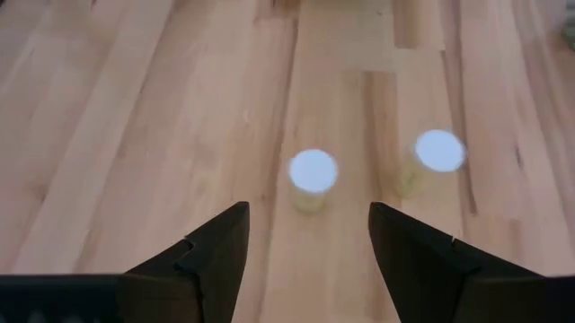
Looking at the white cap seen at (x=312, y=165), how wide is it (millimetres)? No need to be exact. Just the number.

26

